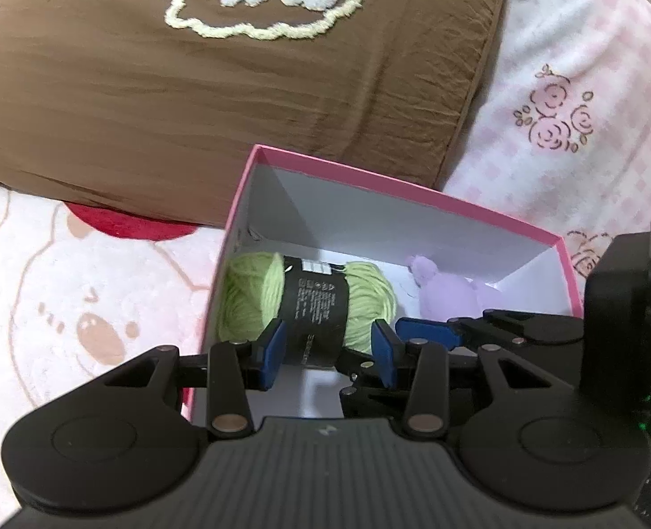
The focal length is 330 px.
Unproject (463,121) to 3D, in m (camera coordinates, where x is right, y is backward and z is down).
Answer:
(0.115, -0.242, -0.118)

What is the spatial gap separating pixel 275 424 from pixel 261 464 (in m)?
0.012

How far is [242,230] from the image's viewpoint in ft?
0.773

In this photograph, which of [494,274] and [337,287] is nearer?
[337,287]

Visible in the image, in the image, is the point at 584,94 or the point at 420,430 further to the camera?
the point at 584,94

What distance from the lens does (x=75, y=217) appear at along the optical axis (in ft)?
0.804

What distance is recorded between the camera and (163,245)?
0.860 feet

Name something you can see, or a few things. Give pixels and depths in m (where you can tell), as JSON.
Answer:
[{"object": "black paper band", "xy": [308, 306]}, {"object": "pink-rimmed cardboard box", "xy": [411, 186], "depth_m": 0.217}]

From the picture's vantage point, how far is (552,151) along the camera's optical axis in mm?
221

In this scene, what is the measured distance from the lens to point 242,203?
0.201 m

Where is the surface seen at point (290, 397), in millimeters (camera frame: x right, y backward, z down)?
(-26, -238, 101)

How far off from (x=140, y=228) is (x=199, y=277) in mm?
71

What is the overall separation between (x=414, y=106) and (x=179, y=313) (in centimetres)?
23.9

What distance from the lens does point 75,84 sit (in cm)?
18.7

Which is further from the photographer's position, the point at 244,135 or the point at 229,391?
the point at 244,135

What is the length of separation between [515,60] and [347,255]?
0.238 m

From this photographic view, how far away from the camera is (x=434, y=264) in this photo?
29.5cm

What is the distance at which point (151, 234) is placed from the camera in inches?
10.34
